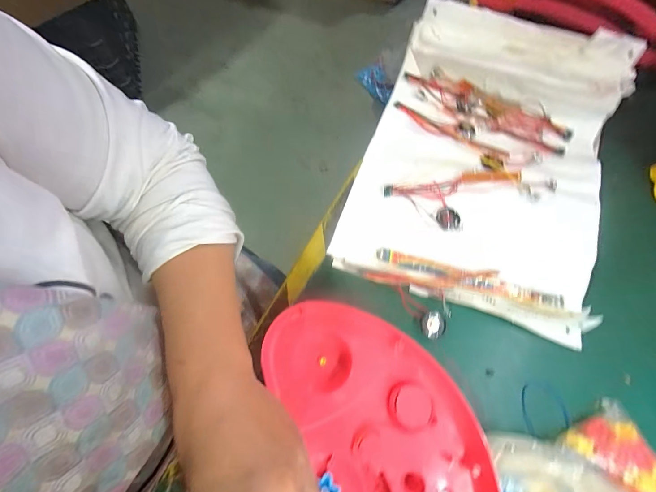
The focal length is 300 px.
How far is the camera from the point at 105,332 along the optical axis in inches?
6.82

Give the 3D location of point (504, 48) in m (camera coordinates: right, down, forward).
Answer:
(0.237, -0.266, 0.403)

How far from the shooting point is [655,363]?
1.048 feet

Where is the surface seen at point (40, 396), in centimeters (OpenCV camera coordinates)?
(-14.1, 7.4, 14.7)

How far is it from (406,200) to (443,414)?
228mm

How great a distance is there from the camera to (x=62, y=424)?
15.5 centimetres

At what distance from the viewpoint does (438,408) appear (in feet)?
0.892

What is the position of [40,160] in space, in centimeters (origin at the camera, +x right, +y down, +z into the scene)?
(-16.0, -4.8, 16.7)

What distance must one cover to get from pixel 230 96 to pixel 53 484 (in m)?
1.537

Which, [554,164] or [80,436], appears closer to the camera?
[80,436]

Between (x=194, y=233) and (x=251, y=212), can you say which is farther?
(x=251, y=212)

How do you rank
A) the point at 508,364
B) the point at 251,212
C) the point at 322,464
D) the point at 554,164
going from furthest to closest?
1. the point at 251,212
2. the point at 554,164
3. the point at 508,364
4. the point at 322,464

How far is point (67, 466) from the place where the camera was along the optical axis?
0.159 metres

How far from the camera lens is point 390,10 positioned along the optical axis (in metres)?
1.768

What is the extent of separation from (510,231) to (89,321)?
393mm

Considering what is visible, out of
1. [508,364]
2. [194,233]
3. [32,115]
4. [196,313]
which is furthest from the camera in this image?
[508,364]

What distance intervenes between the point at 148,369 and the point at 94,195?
0.124 m

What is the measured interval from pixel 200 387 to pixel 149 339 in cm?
5.5

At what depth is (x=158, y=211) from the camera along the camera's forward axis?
0.781 ft

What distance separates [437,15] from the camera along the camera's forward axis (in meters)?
0.417

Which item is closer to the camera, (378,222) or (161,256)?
(161,256)

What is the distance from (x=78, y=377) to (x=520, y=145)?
0.507 m

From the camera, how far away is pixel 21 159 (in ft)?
0.520
